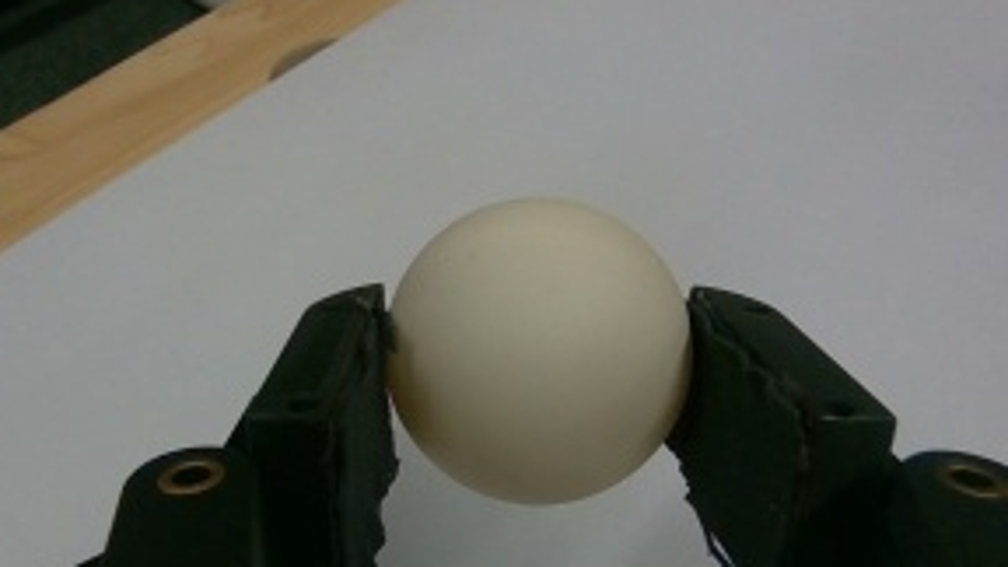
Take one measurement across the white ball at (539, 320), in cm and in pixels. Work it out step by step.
Actual size ≈ 3.4 cm
Edges: (539, 201), (539, 502)
Size in the image = 502 - 201 = 301 px
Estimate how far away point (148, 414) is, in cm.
20.1
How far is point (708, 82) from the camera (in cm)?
27.1
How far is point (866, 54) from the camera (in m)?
0.274
